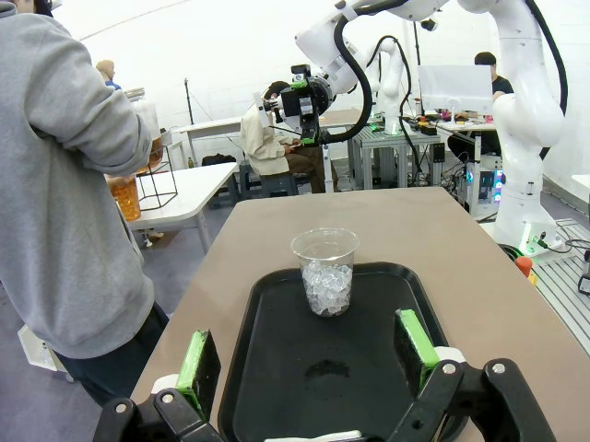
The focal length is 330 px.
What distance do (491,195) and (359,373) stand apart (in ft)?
8.519

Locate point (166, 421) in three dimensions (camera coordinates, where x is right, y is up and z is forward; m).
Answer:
(-0.039, -0.059, 0.084)

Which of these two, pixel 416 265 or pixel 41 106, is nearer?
pixel 41 106

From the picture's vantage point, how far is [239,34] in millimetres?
3117

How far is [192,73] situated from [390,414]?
3.769 metres

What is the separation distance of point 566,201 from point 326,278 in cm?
289.2

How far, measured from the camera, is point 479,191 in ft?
7.953

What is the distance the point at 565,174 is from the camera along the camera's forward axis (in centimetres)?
222.6

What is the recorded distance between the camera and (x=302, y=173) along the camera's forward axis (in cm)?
251.8

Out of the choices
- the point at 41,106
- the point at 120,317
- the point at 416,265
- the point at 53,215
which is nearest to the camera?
the point at 41,106

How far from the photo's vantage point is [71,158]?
0.412 m

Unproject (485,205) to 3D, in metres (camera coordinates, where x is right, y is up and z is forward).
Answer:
(1.542, 0.173, 2.430)

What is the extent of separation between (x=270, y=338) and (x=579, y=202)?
2.916 metres

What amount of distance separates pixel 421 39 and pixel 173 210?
3.492 meters

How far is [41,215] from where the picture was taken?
0.358 meters

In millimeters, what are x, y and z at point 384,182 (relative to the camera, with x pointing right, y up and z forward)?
(768, 384, 2821)

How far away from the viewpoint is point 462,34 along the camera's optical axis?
3.070m

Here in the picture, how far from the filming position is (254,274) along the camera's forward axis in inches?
23.15

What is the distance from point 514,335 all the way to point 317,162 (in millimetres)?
2144

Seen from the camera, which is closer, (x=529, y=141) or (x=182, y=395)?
(x=182, y=395)

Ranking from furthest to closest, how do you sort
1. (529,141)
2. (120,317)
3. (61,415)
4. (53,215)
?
(61,415) > (529,141) > (120,317) > (53,215)

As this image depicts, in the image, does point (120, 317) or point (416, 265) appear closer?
point (120, 317)

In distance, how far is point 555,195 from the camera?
2320mm
